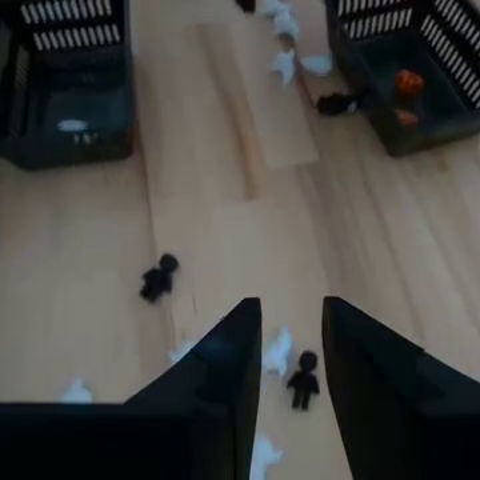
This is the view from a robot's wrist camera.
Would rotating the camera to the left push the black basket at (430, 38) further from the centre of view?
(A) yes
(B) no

(A) yes

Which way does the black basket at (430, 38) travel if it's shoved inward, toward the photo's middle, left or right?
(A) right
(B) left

(B) left

